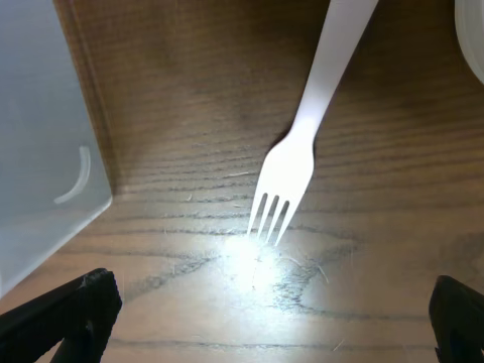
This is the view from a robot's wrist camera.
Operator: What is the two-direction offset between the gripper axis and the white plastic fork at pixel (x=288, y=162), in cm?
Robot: 1.0cm to the right, 1.0cm up.
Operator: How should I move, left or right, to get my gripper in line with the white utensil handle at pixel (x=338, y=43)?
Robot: Right.
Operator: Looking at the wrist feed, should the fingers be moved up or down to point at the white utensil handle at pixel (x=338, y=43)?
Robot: Up.
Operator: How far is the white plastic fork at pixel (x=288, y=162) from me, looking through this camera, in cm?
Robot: 16.8cm.
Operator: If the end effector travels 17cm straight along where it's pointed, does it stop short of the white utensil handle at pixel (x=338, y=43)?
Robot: No.
